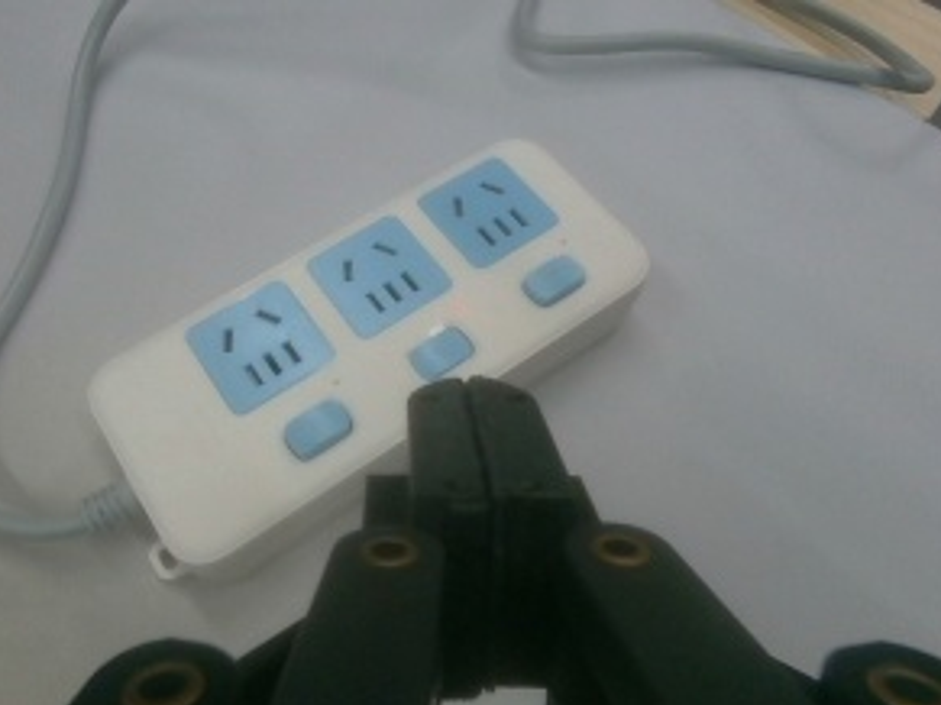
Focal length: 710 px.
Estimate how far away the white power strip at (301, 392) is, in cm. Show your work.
True size ≈ 16.4 cm
Endpoints: (137, 490), (607, 212)
Size in pixels = sqrt((607 - 137)^2 + (490 - 212)^2) = 546 px
Depth = focal length * true size / size in pixels = 710 * 16.4 / 546 = 21.3 cm
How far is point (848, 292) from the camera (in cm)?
24.5
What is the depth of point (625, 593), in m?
0.066
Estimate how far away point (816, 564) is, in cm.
20.6
